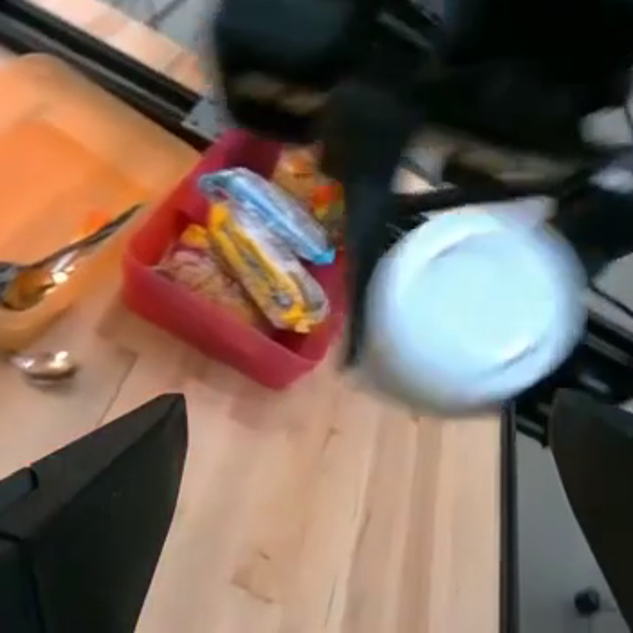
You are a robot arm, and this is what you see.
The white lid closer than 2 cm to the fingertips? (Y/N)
N.
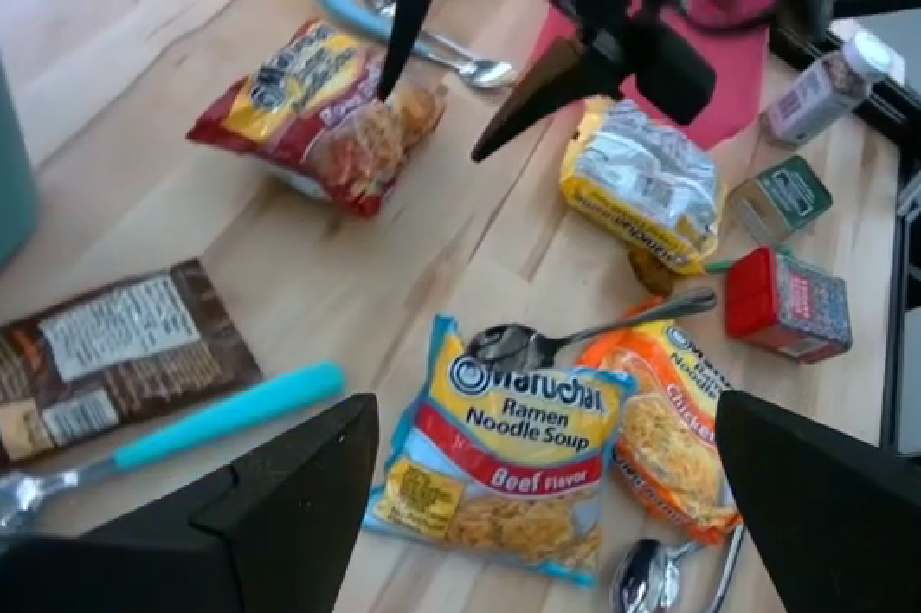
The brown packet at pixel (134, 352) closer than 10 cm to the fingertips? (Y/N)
N.
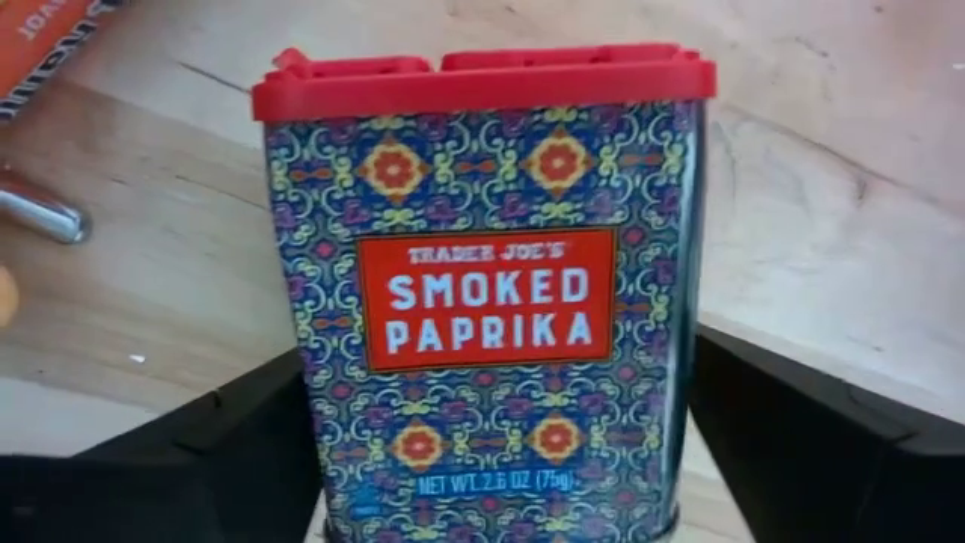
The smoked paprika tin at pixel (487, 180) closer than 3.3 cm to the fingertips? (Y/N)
N.
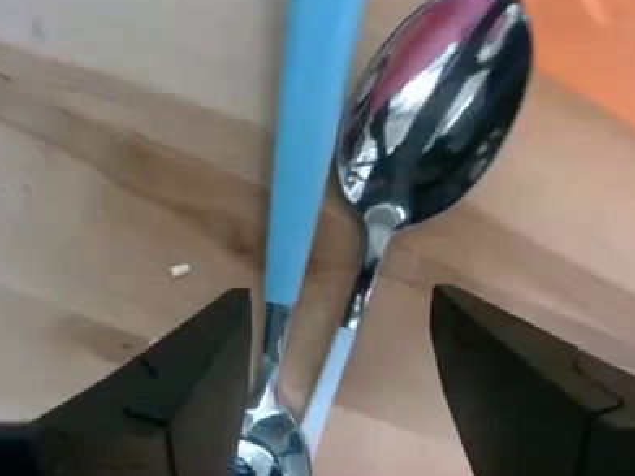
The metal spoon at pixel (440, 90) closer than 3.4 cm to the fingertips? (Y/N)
N.
